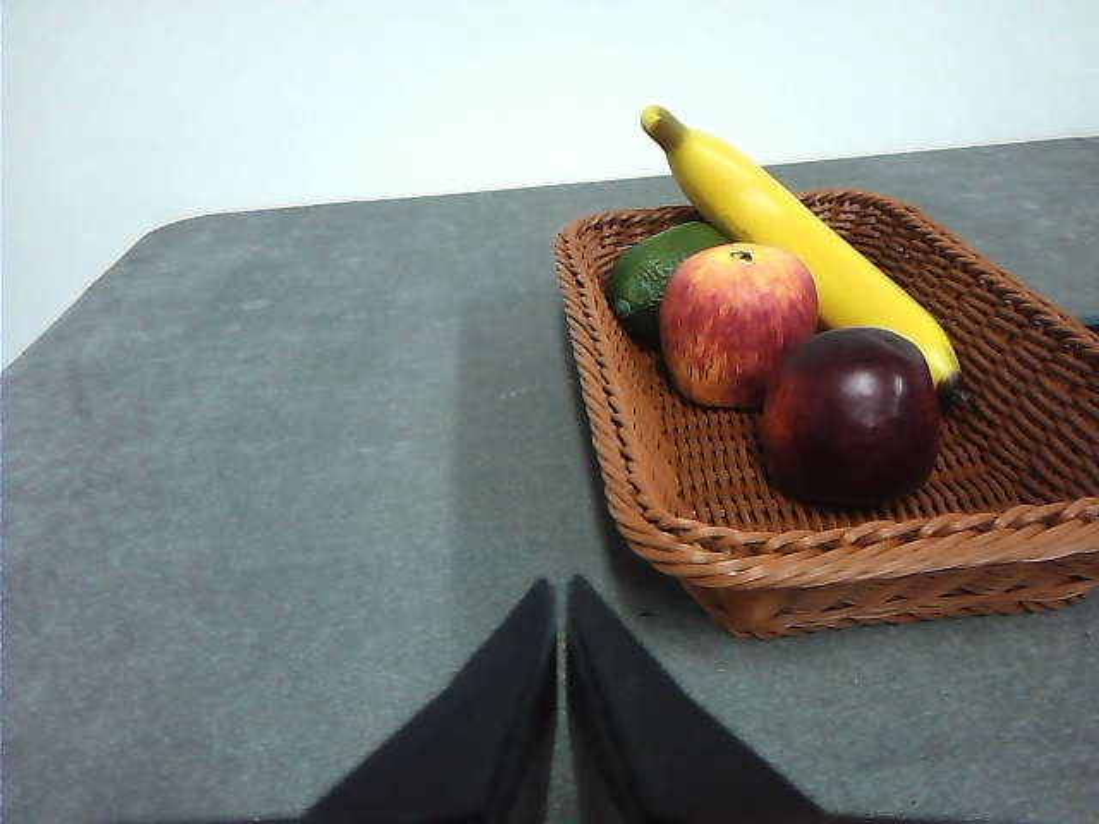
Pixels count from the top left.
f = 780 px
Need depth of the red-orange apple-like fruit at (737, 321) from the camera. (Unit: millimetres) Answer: 323
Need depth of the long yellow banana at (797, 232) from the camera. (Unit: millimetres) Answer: 383
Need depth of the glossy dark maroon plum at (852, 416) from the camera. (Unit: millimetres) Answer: 262
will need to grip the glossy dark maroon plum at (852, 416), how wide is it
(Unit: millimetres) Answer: 61
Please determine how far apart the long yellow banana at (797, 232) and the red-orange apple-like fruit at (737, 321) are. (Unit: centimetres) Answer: 9.0
